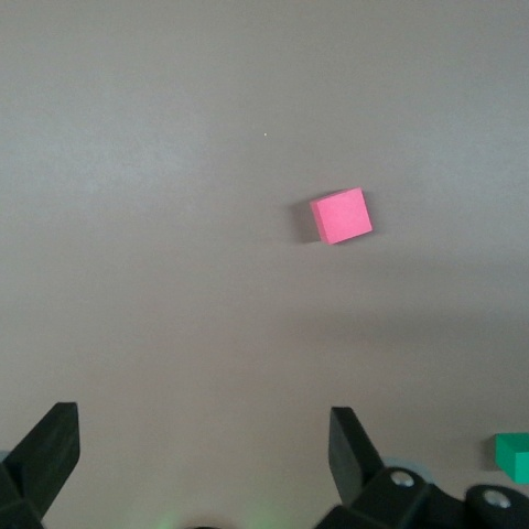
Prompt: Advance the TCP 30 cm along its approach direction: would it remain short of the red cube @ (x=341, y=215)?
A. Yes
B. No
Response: A

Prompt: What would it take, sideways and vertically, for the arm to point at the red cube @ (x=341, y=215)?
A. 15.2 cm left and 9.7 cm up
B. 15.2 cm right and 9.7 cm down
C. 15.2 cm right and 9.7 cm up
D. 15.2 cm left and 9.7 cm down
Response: C

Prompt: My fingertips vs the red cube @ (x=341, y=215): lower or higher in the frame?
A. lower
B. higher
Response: A

